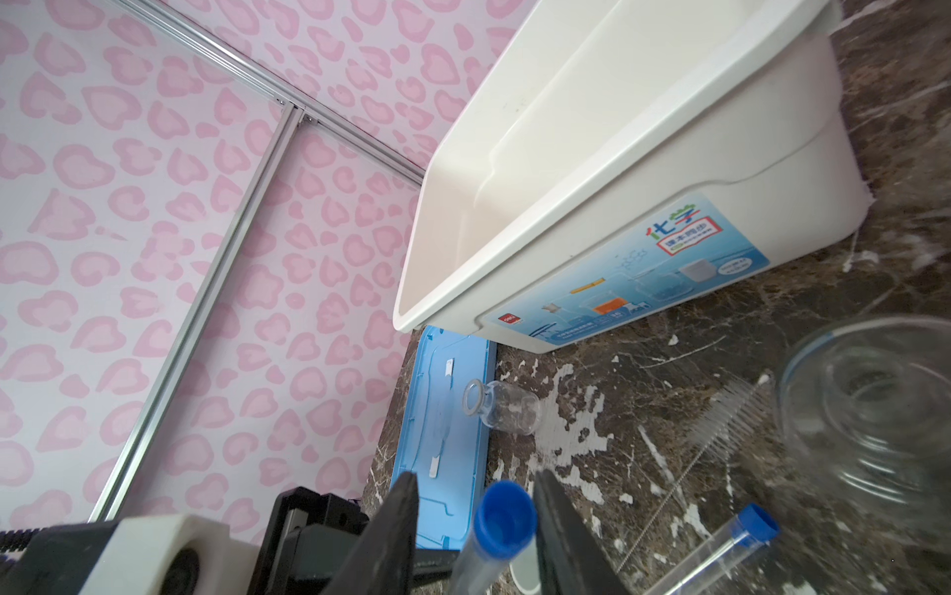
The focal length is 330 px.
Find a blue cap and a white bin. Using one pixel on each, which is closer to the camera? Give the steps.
Blue cap: at (506, 519), depth ≈ 8.1 cm
White bin: at (714, 164), depth ≈ 15.0 cm
Comparison: 8.1 < 15.0
Closer: blue cap
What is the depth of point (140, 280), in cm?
59.7
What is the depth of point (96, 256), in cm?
57.1
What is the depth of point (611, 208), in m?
0.174
